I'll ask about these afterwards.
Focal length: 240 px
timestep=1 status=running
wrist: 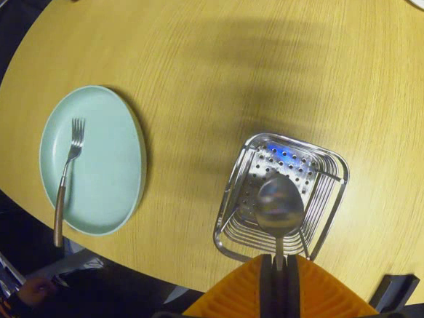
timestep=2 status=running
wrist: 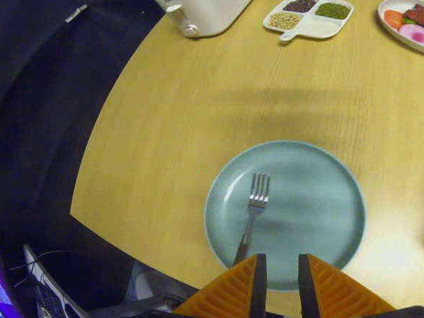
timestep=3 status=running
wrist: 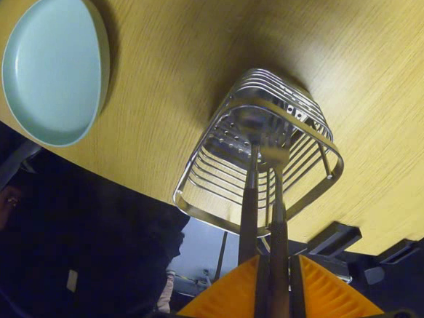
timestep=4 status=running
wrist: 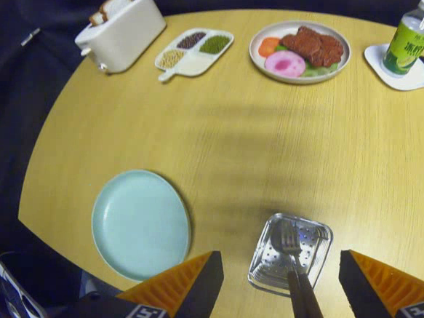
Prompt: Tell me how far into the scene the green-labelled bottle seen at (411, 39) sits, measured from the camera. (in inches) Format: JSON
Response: {"estimate_in": 8.5}

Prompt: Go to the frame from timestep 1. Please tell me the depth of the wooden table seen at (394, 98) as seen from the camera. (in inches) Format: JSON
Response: {"estimate_in": 8.0}

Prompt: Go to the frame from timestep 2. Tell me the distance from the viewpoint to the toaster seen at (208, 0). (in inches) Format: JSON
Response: {"estimate_in": 14.7}

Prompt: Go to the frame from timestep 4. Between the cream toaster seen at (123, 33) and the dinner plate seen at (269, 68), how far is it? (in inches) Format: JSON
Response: {"estimate_in": 14.9}

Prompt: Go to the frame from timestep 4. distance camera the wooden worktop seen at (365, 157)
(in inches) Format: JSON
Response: {"estimate_in": 12.0}

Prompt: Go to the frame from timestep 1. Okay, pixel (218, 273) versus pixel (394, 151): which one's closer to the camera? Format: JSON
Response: {"estimate": "pixel (394, 151)"}

